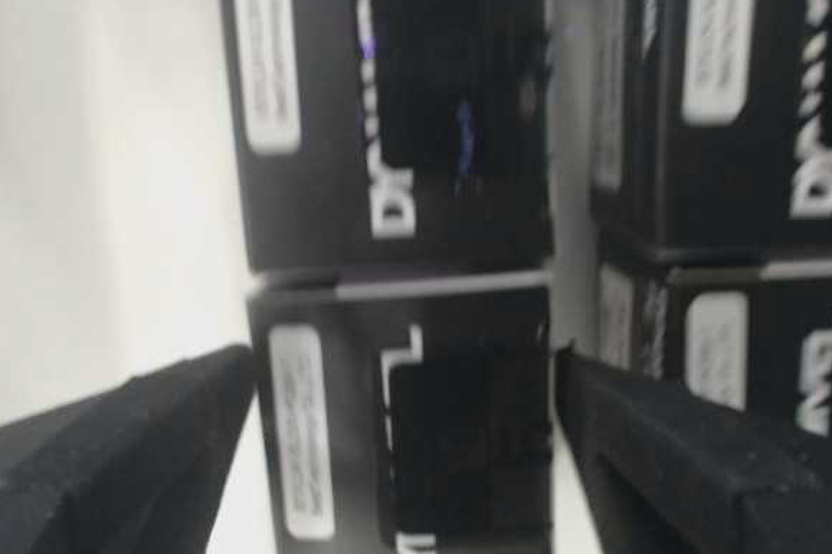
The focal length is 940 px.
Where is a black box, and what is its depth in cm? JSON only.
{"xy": [390, 105], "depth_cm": 14.3}
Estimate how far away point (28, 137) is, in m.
0.192
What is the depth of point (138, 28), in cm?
18.6
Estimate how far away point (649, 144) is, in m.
0.146
